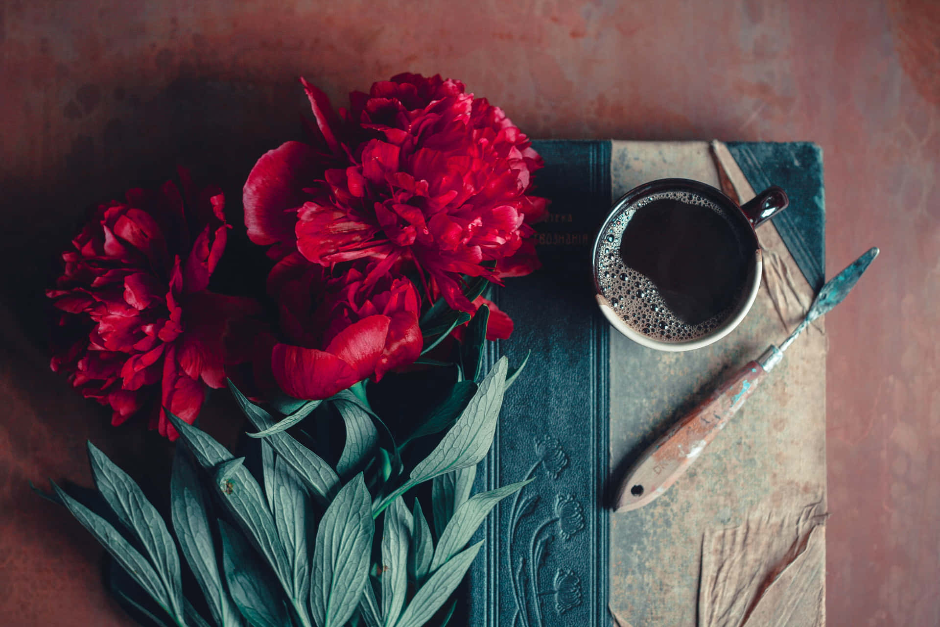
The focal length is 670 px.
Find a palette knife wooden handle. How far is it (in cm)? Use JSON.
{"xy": [690, 436], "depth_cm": 35.6}
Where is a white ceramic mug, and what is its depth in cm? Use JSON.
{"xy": [738, 224], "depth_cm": 34.1}
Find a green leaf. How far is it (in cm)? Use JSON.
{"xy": [139, 522], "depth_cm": 32.2}
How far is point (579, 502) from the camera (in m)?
0.361
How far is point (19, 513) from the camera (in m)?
0.368
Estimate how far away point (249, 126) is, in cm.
37.5
